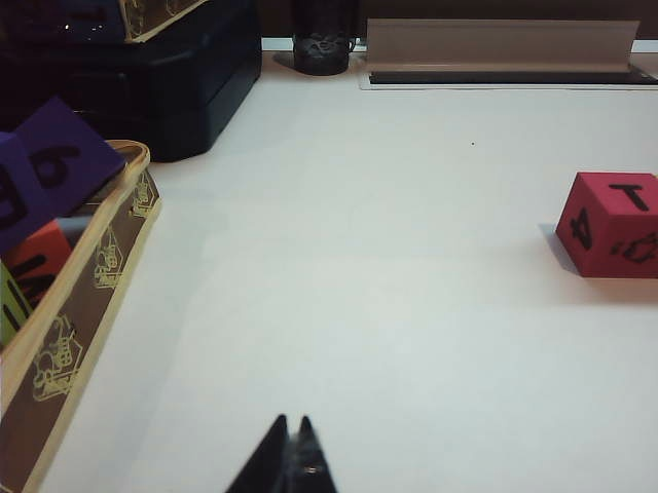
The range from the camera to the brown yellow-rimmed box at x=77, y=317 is 239 mm.
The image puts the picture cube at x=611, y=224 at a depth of 279 mm.
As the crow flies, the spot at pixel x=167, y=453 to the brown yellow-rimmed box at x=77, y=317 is 85 mm.
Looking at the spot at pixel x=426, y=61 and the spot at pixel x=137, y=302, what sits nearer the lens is the spot at pixel x=137, y=302.
